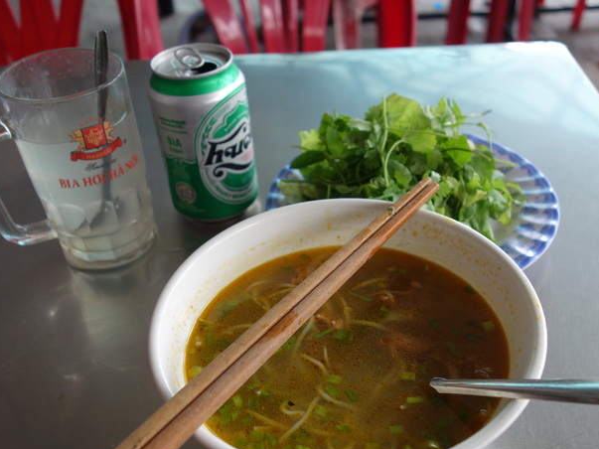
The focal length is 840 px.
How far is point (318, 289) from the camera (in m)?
0.427
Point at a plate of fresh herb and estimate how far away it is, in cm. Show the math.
Position in the image: (423, 154)
Opposite edges: (302, 140), (558, 206)
Apparent size = √((558 − 302)² + (206 − 140)²) = 264 px
Real size ≈ 17.9 cm
Depth = focal length × real size / apparent size = 840 × 17.9 / 264 = 57.0 cm
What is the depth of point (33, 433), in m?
0.470
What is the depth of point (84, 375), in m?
0.502
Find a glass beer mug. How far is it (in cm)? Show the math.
Position in the image: (71, 158)
Opposite edges: (31, 57), (110, 267)
Apparent size = √((110 − 31)² + (267 − 57)²) = 224 px
Real size ≈ 13.8 cm
Depth = focal length × real size / apparent size = 840 × 13.8 / 224 = 51.8 cm
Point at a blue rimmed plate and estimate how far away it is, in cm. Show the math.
Position in the image: (524, 220)
Opposite edges: (274, 182), (558, 216)
Apparent size = √((558 − 274)² + (216 − 182)²) = 286 px
Real size ≈ 19.0 cm
Depth = focal length × real size / apparent size = 840 × 19.0 / 286 = 55.8 cm
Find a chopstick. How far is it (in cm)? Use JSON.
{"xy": [240, 363], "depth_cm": 38.6}
